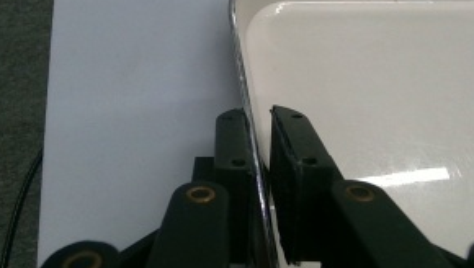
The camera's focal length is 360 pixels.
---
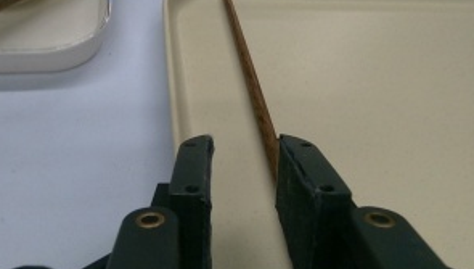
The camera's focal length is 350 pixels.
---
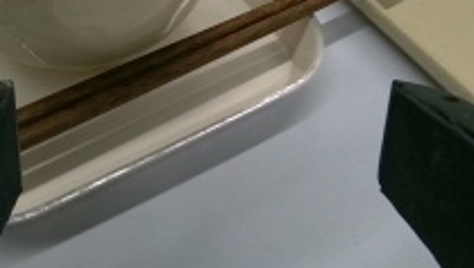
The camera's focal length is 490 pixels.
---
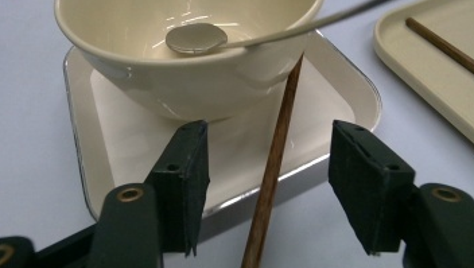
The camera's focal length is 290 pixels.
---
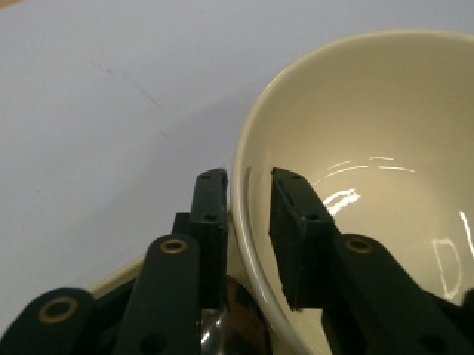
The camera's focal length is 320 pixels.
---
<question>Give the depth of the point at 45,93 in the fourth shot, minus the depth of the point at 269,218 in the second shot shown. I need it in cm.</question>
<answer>5.7 centimeters</answer>
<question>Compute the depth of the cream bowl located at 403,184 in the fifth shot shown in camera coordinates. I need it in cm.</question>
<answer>Approximately 12.9 centimeters</answer>
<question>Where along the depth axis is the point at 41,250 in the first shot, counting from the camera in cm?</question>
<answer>Approximately 9.6 centimeters</answer>
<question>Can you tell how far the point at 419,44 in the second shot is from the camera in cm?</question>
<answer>Approximately 22.1 centimeters</answer>
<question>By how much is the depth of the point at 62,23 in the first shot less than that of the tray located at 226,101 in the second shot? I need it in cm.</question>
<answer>4.5 centimeters</answer>
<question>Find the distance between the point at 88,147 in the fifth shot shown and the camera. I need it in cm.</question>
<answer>Approximately 16.3 centimeters</answer>
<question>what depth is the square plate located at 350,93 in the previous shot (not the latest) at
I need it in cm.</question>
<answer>Approximately 16.5 centimeters</answer>
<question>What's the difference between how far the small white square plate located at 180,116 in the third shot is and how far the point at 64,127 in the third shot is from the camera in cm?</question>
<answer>Approximately 3.0 centimeters</answer>
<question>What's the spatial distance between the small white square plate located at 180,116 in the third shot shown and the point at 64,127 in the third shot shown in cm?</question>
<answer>Approximately 4.5 centimeters</answer>
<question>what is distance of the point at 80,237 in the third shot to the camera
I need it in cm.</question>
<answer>Approximately 15.7 centimeters</answer>
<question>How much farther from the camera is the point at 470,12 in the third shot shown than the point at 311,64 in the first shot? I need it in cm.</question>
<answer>9.1 centimeters</answer>
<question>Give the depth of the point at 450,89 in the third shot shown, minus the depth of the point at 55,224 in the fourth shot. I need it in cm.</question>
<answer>5.5 centimeters</answer>
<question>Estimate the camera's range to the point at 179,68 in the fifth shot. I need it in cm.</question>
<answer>Approximately 19.1 centimeters</answer>
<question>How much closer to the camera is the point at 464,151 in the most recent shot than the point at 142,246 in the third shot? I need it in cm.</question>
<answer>4.1 centimeters</answer>
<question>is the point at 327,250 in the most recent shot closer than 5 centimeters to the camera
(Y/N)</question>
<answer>N</answer>
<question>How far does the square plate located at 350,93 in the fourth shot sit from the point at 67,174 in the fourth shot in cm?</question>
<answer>Approximately 16.1 centimeters</answer>
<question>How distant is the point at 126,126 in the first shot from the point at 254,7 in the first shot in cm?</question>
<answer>Approximately 6.5 centimeters</answer>
